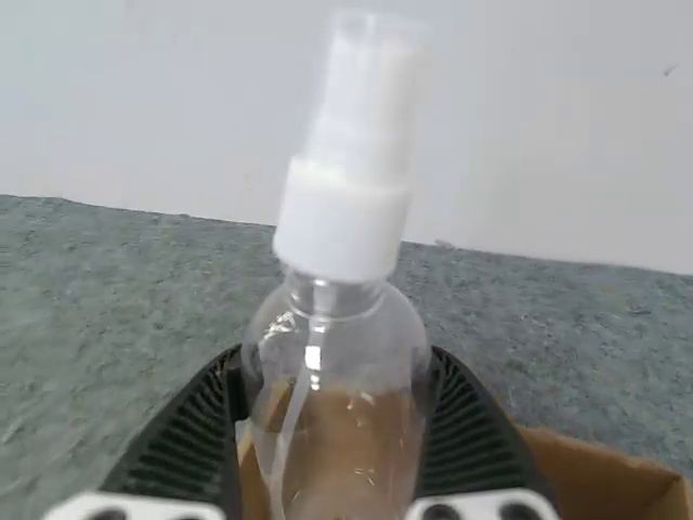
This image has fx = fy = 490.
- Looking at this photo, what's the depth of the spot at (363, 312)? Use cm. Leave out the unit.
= 12.5
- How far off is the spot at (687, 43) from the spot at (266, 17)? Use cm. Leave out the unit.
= 21.9
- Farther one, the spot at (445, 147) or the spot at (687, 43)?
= spot at (445, 147)
